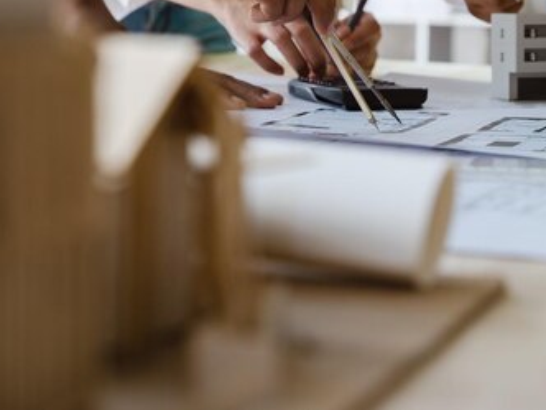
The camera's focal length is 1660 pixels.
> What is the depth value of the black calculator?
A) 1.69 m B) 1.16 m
A
